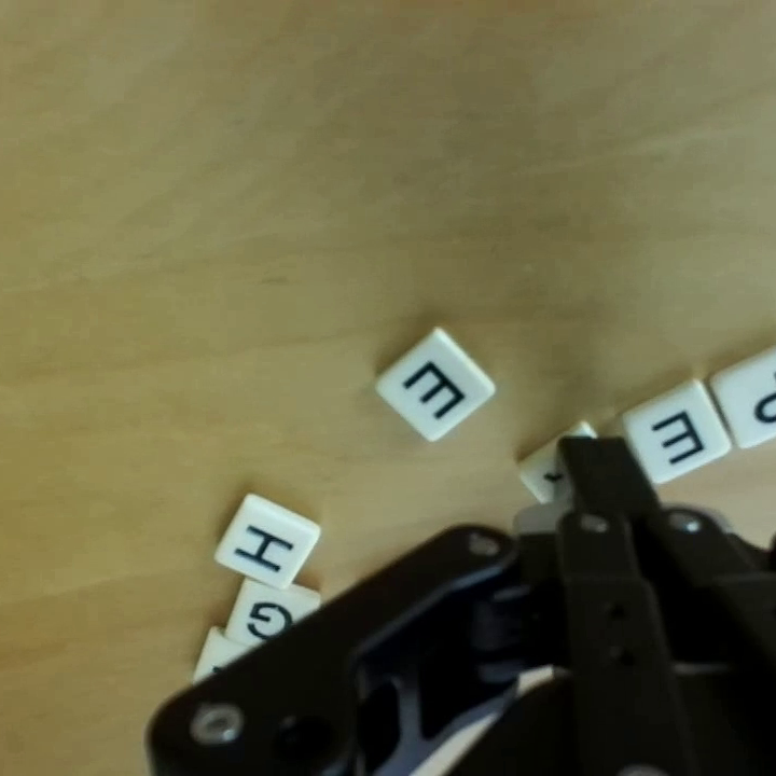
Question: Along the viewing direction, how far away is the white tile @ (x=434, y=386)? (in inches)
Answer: The white tile @ (x=434, y=386) sits about 6.5 inches away.

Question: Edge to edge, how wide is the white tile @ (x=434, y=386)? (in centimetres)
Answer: About 1.9 centimetres.

